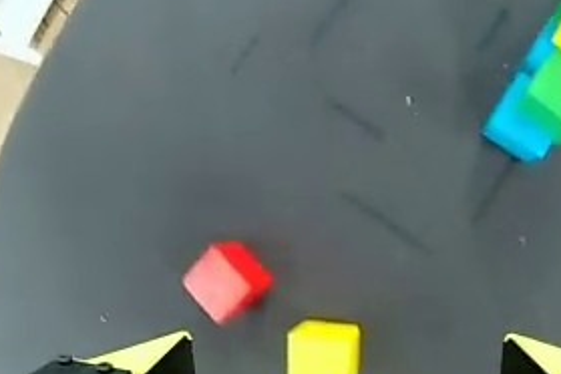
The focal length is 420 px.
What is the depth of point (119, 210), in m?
0.257
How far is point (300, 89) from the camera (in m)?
0.234
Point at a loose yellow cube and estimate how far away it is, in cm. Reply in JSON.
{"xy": [322, 360], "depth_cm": 19.5}
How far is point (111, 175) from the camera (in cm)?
25.9
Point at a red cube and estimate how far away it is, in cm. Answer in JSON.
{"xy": [228, 278], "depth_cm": 20.7}
